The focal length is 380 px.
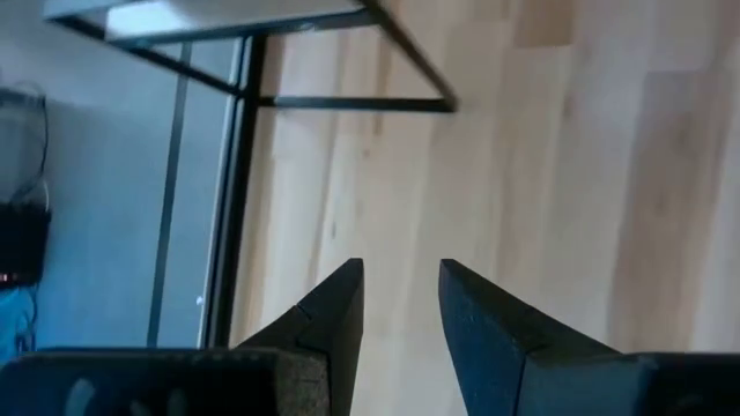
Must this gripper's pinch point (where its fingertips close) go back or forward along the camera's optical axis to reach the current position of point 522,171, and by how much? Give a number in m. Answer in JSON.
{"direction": "forward", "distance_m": 0.155}

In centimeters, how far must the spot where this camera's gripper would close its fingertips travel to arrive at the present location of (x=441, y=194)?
18.9

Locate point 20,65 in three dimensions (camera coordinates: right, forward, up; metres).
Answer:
(-2.344, 2.470, 0.970)

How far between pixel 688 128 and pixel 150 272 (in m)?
2.062

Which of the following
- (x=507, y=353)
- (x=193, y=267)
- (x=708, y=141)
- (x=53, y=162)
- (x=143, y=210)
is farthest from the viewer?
(x=53, y=162)

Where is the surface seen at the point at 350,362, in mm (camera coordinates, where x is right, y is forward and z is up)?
(-5, 80, -33)

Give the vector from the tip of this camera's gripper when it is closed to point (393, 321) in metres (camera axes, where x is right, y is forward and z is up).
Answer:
(0.007, 0.195, -0.071)

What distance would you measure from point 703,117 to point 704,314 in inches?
4.60

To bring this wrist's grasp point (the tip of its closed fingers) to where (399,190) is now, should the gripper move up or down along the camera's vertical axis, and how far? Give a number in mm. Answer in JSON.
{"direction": "up", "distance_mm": 36}

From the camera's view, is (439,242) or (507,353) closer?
(507,353)

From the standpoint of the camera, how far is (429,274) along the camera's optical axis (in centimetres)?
29.3

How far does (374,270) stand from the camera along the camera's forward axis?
12.35 inches

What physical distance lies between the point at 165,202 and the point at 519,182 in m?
1.855

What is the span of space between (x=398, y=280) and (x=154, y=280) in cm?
185.7

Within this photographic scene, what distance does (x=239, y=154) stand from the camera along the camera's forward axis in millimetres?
370

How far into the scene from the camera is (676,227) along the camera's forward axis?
22.4 centimetres

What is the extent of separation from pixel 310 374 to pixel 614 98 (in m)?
0.271

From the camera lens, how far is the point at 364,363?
1.034 feet

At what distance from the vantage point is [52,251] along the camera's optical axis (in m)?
2.229

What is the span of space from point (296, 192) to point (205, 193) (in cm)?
145.7

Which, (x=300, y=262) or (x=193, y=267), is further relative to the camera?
(x=193, y=267)

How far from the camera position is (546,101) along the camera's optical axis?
25.9 centimetres

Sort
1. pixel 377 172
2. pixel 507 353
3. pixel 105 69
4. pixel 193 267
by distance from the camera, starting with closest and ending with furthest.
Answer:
pixel 507 353 < pixel 377 172 < pixel 193 267 < pixel 105 69

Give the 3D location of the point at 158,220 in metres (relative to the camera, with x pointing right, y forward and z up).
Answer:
(-1.026, 1.788, -0.044)

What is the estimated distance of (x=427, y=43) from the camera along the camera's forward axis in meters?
0.299

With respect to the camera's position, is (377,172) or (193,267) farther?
(193,267)

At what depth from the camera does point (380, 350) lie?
0.309 metres
